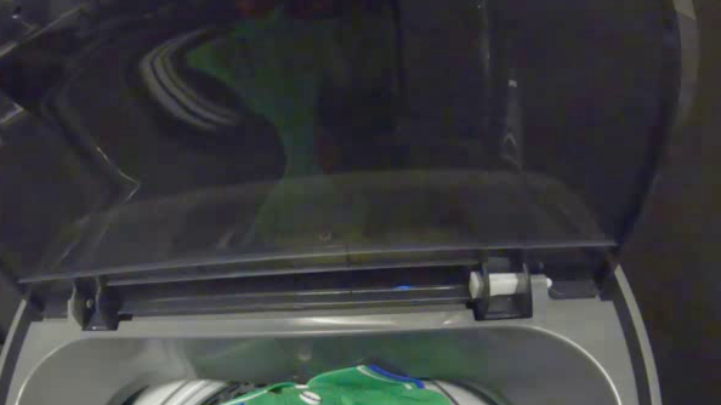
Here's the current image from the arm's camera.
Please identify which of the surface at (393, 21) and the surface at (272, 189) is nearest the camera.
(A) the surface at (393, 21)
(B) the surface at (272, 189)
(A) the surface at (393, 21)
Tell me how far it is between the surface at (98, 32) and the surface at (232, 78).
(A) 0.032 m
(B) 0.062 m
(B) 0.062 m
Is the surface at (232, 78) out past 0.1 m from the camera?
(A) No
(B) Yes
(B) Yes
Measure the surface at (272, 189) to the surface at (267, 281), straight line.
(A) 0.022 m
(B) 0.013 m
(C) 0.038 m
(D) 0.065 m
(D) 0.065 m
Would the surface at (267, 281) be farther from the viewpoint than the surface at (98, 32)?
(A) No
(B) Yes
(B) Yes
